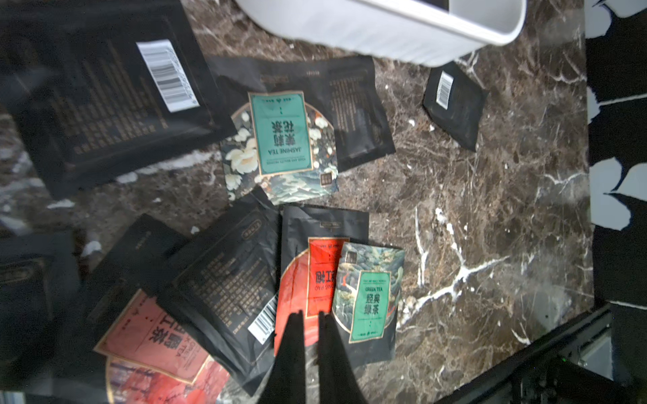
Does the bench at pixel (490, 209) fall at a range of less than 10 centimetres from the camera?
No.
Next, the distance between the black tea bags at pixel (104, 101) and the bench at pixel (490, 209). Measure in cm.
Approximately 36 centimetres.
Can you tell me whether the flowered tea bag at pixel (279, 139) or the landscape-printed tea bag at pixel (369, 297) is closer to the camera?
The flowered tea bag.
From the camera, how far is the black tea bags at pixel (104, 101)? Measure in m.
Approximately 0.11 metres.
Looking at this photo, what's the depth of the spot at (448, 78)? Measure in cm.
Approximately 24 centimetres.
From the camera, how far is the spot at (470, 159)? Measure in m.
Approximately 0.26 metres.
